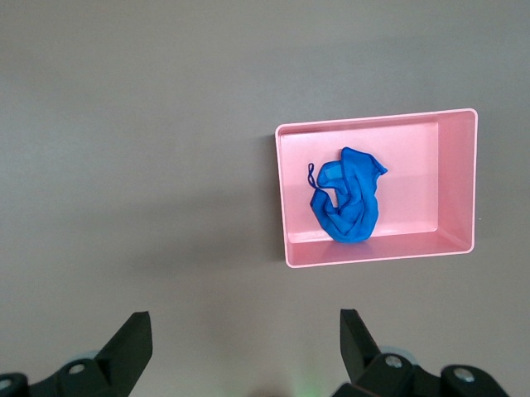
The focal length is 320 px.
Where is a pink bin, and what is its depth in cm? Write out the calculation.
Position in the image: (426, 149)
Endpoints: (281, 196), (474, 180)
Size in pixels = √((474 − 281)² + (196 − 180)²) = 194 px
Actual size ≈ 33.4 cm
Distance from the camera = focal length × actual size ÷ size in pixels = 320 × 33.4 ÷ 194 = 55.1 cm
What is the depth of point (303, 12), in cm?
56.7
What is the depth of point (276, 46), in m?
0.578
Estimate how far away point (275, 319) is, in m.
0.680
